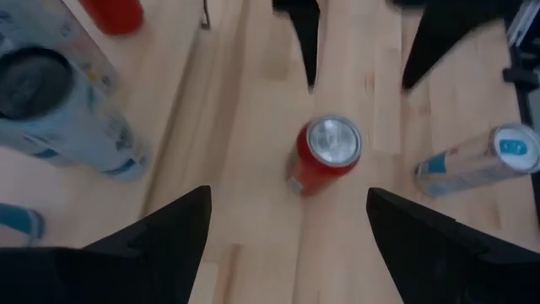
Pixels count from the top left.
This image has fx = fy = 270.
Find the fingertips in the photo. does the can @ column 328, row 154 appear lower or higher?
The can @ column 328, row 154 is higher in the photo.
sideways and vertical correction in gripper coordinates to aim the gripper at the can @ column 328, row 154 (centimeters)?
It's 4.3 cm to the right and 3.2 cm down.
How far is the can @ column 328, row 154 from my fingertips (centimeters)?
Around 15.4 cm to the can @ column 328, row 154.
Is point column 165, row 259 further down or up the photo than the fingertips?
In the photo, point column 165, row 259 appears further down.
